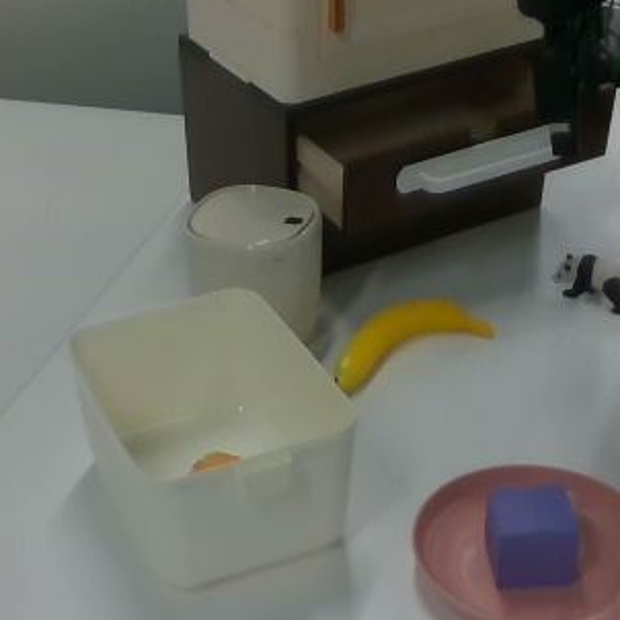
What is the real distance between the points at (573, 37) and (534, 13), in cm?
3.8
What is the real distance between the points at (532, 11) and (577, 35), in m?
0.047
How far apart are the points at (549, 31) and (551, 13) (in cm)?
1.6
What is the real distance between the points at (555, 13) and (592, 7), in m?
0.029
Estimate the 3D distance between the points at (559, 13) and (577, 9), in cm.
1.4
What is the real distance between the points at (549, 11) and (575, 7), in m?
0.020
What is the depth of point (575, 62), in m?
1.022
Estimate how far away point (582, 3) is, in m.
0.981
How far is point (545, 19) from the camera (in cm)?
99.7
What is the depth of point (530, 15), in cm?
100.4
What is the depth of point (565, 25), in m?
0.993
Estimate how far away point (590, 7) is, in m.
0.985
